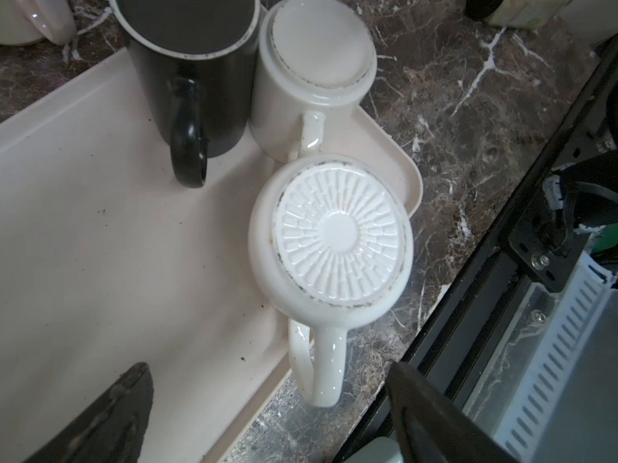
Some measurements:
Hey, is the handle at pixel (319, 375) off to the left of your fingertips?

No

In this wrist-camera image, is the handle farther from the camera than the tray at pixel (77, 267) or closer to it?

Closer

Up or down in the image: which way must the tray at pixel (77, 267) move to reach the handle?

Down

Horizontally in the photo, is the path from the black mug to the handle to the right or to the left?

Right

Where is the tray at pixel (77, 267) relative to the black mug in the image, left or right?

Left

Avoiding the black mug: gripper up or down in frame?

Down

